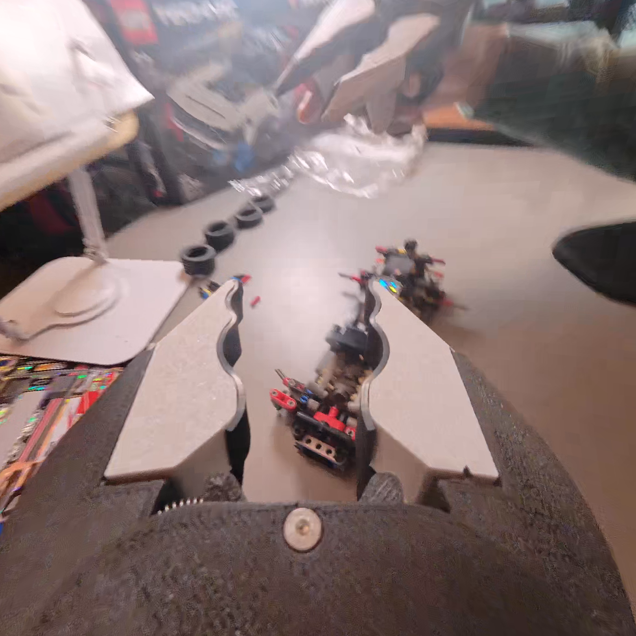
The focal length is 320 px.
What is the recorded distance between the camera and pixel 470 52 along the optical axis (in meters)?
0.263

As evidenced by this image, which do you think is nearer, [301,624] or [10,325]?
[301,624]

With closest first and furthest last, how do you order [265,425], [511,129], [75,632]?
[75,632] → [265,425] → [511,129]

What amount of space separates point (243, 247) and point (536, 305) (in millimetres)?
353

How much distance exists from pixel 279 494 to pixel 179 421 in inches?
7.11

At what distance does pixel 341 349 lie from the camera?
0.258 m

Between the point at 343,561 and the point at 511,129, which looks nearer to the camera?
the point at 343,561

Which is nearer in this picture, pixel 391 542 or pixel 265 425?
pixel 391 542

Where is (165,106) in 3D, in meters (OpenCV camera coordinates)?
(-0.221, -0.306, 0.443)

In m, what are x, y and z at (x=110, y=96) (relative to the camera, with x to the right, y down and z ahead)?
(-0.218, -0.232, 0.318)

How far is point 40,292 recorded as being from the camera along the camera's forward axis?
15.07 inches

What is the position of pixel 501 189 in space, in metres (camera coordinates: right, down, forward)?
(0.287, -0.202, 0.509)

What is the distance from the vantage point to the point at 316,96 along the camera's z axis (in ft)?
0.896

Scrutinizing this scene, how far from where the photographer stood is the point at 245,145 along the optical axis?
1.819 ft

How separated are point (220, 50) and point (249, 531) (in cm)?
60.6

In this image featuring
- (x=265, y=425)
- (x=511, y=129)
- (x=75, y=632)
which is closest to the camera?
(x=75, y=632)

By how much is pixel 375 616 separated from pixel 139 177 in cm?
61.8

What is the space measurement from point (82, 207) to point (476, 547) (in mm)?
462

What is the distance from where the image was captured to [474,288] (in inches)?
14.00

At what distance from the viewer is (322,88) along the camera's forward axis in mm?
257

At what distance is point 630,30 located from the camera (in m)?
2.658

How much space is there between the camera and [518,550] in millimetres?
53

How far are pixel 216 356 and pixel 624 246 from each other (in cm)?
46.1
